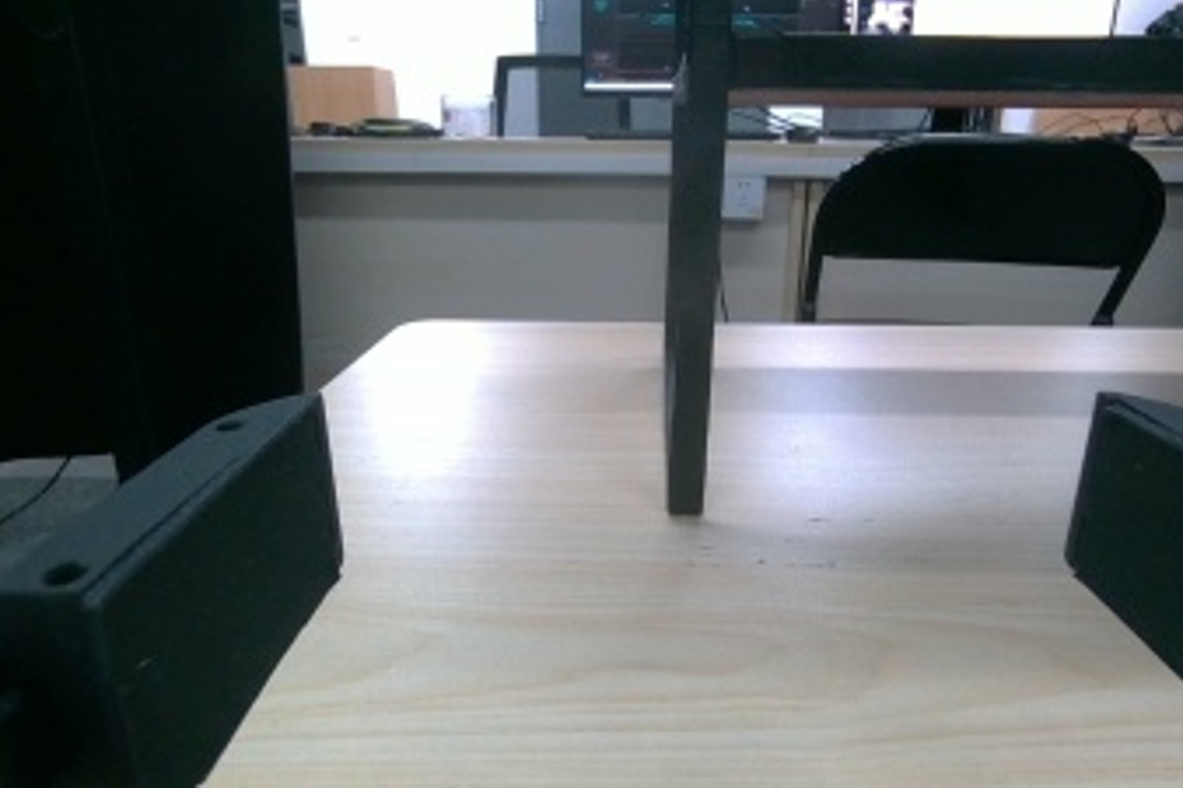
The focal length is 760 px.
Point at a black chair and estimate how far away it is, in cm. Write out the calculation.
Pixel: (985, 211)
Opposite edges: (814, 226), (1161, 230)
Apparent span = sqrt((1161 - 814)^2 + (230 - 226)^2) = 347 px
Real span ≈ 42.9 cm
Depth = focal length * real span / apparent span = 760 * 42.9 / 347 = 94.0 cm
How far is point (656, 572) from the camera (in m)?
0.237
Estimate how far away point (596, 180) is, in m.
1.475
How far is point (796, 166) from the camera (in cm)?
147.6
